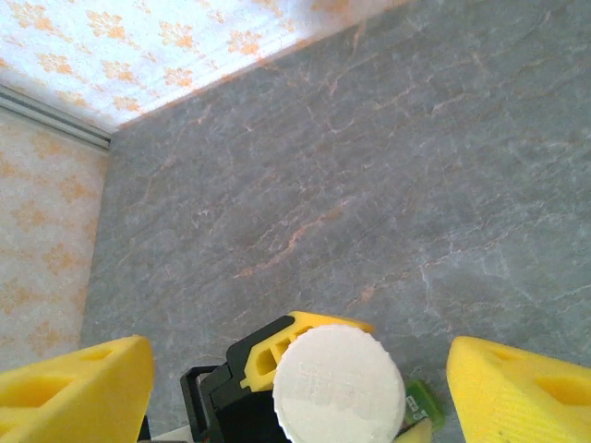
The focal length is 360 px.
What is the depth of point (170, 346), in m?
0.51
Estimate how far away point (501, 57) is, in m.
0.36
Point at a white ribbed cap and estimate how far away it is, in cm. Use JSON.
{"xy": [339, 387], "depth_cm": 11.5}
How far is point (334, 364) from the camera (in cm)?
12.0
